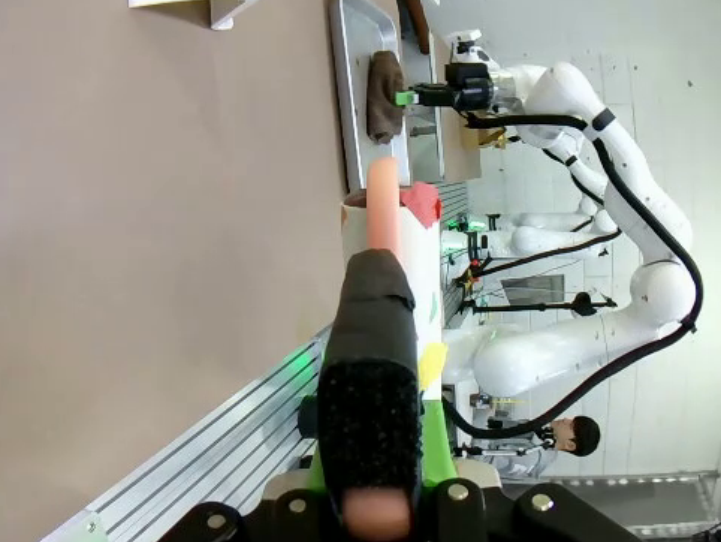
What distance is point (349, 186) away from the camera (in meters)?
0.81

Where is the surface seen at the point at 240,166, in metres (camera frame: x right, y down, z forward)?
(-0.121, -0.105, 0.526)

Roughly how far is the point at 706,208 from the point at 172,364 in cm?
401.4

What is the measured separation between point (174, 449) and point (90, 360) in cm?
25.5

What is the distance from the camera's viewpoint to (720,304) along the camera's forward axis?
341.0 cm

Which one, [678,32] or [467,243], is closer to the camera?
[467,243]

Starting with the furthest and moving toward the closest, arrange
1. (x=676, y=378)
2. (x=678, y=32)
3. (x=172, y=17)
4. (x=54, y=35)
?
(x=676, y=378), (x=678, y=32), (x=172, y=17), (x=54, y=35)

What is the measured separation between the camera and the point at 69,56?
31.4cm

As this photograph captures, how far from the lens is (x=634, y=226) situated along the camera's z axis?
2.734 feet

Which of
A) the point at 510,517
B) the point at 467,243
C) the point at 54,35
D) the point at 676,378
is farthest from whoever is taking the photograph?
the point at 676,378

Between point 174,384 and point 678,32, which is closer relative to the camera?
point 174,384

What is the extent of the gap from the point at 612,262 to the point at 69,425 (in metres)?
3.79

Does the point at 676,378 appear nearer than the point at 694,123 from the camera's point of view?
No

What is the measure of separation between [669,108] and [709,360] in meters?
1.92

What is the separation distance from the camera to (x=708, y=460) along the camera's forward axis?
3577 millimetres

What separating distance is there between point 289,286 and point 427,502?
53.0cm

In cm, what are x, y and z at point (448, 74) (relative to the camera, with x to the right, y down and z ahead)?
(15.0, -34.5, 89.3)

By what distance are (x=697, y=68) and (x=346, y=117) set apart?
3694mm

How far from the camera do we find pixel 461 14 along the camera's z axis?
3.79 metres

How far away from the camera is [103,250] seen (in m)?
0.35

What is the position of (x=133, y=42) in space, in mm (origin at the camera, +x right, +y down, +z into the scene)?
(-179, -181, 376)

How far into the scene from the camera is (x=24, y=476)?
27.2 cm

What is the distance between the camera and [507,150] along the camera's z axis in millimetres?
3756
